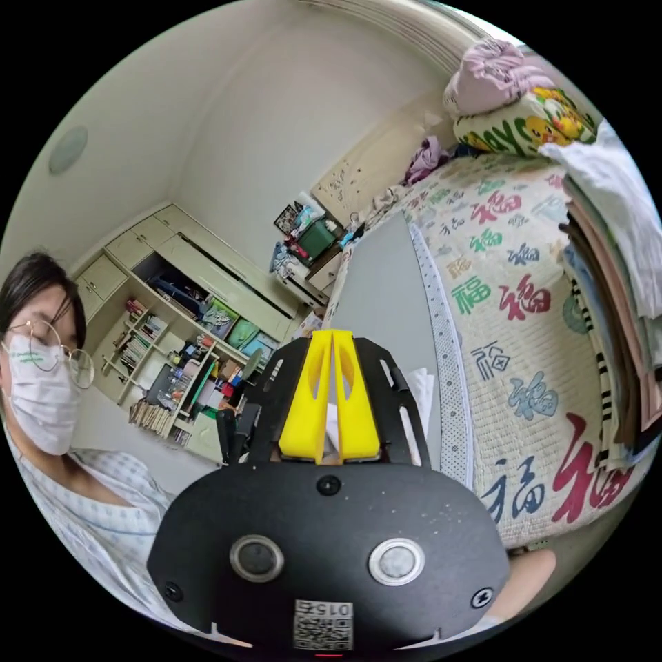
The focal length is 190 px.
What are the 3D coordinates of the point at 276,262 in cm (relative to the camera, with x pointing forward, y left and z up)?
(222.8, 68.1, 89.7)

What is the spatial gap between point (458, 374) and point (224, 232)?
334.2 cm

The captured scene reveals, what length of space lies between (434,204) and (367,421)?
48.38 inches

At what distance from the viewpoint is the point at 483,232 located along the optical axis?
46.2cm

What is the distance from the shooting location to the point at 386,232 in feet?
3.718

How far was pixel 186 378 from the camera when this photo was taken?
6.031 ft

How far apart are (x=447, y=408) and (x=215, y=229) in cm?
347.3

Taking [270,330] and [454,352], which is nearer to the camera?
[454,352]

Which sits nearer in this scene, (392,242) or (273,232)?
(392,242)

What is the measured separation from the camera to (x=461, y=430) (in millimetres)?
271

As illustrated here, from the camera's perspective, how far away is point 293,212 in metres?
2.129

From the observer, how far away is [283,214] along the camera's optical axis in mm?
2203

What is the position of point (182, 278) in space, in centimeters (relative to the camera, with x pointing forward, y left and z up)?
(214.8, 206.5, 78.3)

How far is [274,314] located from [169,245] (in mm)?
1882

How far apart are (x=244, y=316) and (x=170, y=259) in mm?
1344

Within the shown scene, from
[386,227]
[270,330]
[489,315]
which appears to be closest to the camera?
[489,315]

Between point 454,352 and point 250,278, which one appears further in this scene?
point 250,278

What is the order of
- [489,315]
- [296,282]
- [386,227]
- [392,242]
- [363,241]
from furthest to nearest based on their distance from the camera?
[296,282] → [363,241] → [386,227] → [392,242] → [489,315]

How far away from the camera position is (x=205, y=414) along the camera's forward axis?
75.91 inches

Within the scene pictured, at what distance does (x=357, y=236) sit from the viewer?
5.236 feet

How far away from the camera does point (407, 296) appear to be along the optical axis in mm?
600

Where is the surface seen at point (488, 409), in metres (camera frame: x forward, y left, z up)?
(0.256, -0.267, -0.126)

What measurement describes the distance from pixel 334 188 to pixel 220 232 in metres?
1.912
